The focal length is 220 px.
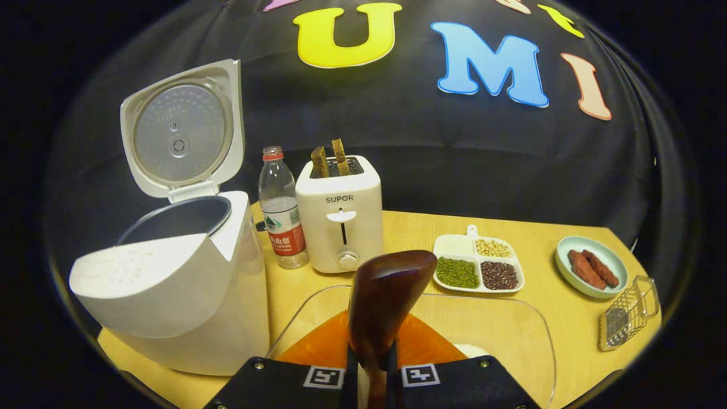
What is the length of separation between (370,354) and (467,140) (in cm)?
57.2

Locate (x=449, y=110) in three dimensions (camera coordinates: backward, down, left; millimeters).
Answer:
(-483, -279, -217)

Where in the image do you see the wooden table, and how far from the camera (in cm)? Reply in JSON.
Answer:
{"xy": [546, 234], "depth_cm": 38.1}

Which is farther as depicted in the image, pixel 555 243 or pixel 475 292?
pixel 555 243

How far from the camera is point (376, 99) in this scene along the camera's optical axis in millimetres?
503

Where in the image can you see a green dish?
[591,264]

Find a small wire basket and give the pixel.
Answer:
(627,311)

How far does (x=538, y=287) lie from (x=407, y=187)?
16.94 inches

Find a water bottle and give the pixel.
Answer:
(280, 206)

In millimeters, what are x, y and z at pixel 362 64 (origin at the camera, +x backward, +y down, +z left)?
(-460, -417, 7)

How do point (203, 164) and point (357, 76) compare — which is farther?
point (357, 76)

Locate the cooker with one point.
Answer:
(171,301)

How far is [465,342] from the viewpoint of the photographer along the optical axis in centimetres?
18.9

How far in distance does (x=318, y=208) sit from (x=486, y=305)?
279 mm

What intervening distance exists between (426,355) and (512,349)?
20.9 centimetres

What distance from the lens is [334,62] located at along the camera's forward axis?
0.462m

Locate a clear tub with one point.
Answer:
[512, 328]

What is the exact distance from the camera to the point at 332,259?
0.323 metres

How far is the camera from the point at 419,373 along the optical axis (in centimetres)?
5.6

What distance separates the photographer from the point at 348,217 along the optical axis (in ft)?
0.906

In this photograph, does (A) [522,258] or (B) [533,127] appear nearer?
(A) [522,258]

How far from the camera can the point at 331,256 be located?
32.1 centimetres

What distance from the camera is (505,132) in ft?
1.530
